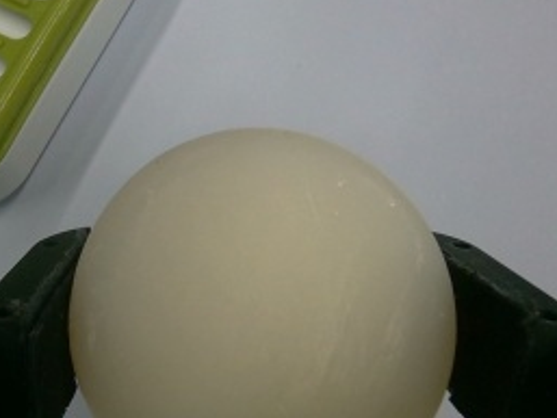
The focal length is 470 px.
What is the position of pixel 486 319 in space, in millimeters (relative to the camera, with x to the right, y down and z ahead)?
(33, 18, 80)

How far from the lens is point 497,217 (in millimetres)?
173

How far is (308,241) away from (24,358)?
0.147 feet

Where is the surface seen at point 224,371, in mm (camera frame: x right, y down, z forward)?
(-8, 24, 68)

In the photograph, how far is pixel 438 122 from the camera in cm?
17.8

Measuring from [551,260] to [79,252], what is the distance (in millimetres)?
157

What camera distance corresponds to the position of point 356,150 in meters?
0.171

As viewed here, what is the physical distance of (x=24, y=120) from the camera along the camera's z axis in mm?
127

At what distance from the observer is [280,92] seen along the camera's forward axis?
172 mm

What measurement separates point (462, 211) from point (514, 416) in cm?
10.5

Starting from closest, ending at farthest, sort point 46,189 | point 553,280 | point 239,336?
1. point 239,336
2. point 46,189
3. point 553,280

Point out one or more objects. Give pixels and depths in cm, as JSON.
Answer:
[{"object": "cream-coloured ball", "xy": [258, 310], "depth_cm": 6.9}]

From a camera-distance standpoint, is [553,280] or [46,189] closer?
[46,189]

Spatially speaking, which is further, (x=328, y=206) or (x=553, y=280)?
(x=553, y=280)

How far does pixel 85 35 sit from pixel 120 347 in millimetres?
108

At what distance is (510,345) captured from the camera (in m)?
0.075

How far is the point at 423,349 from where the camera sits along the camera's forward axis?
0.076m

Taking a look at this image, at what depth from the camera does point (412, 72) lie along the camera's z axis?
18.2 centimetres
